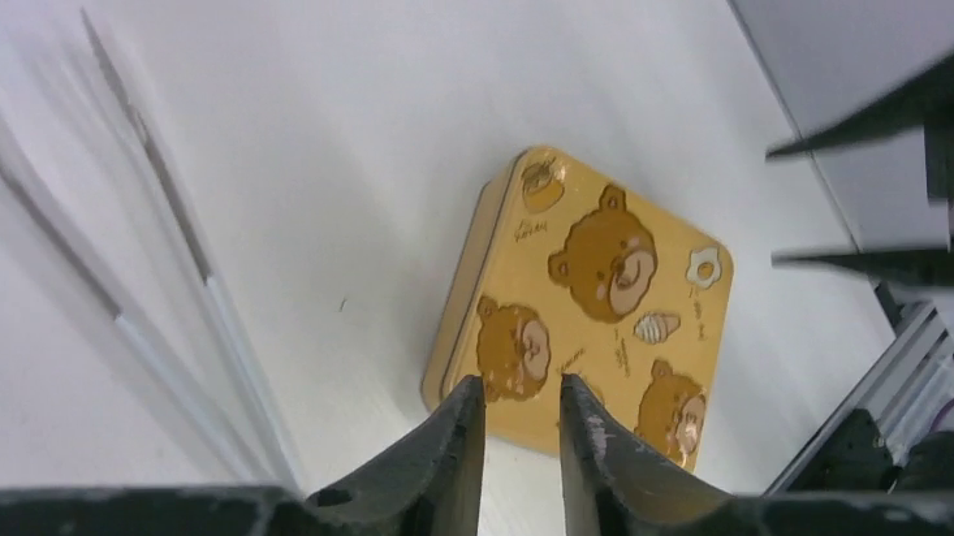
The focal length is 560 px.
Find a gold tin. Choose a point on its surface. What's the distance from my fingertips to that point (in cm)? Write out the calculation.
Where the fingertips would meet: pixel (520, 384), depth ≈ 14.9 cm
Gold tin: pixel (590, 292), depth ≈ 36.1 cm
Forward = object depth − fingertip depth = 36.1 − 14.9 = 21.2 cm
Right of the fingertips ≈ 4.2 cm
Down from the fingertips ≈ -3.3 cm
Distance = √(forward² + right² + down²) = √(21.2² + 4.2² + (-3.3)²) = 21.9 cm
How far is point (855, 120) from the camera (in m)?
0.265
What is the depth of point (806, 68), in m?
0.644
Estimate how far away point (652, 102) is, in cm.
50.4
